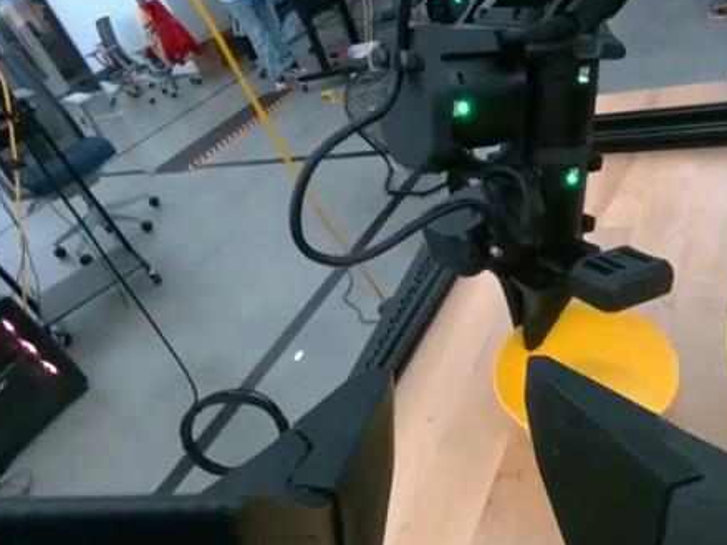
Guess how far the surface at column 633, row 27 is from the lens. Give it in meters. Answer in JSON.
Answer:
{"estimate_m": 3.21}
Looking at this photo, what's the depth of the surface at column 45, row 320, in meters? Answer in JSON.
Answer:
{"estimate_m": 2.86}
What's the depth to the surface at column 724, row 249, in meters? Answer in JSON.
Answer:
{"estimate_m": 0.45}
I want the one farther from the camera, the surface at column 196, row 40 or the surface at column 699, row 451. Answer in JSON.
Answer:
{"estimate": "surface at column 196, row 40"}
How far off is the surface at column 196, row 40 from the surface at column 699, row 451, in meters? Answer in JSON.
Answer:
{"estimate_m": 6.12}
